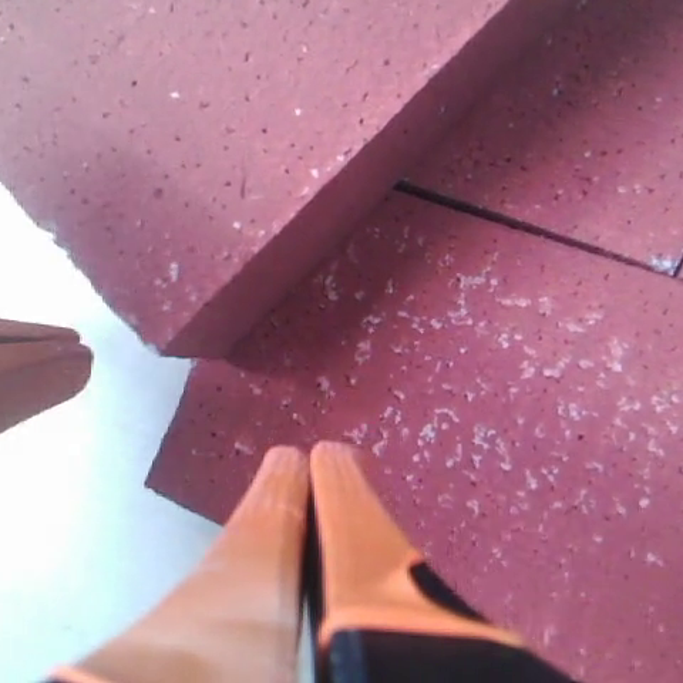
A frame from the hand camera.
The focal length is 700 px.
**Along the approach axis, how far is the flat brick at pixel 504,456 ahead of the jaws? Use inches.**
2.9 inches.

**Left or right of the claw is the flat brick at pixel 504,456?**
Right.

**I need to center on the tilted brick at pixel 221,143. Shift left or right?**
Left.

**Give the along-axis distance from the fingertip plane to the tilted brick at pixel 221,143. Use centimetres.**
8.0 centimetres.

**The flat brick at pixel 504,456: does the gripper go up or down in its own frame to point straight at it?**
Down.

